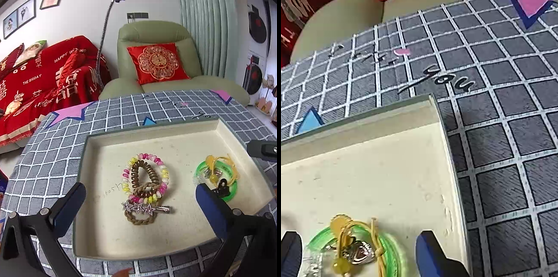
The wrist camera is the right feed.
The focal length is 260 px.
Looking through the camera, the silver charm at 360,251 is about 0.172 metres away.
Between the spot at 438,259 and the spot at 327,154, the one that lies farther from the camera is the spot at 327,154.
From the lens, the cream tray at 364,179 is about 0.223 metres away.
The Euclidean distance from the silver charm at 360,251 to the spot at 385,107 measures 0.120 metres.
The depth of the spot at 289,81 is 0.391 metres.
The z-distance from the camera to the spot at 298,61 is 0.433 metres.
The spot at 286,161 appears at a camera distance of 0.260 metres.
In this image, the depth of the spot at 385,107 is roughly 0.223 metres.
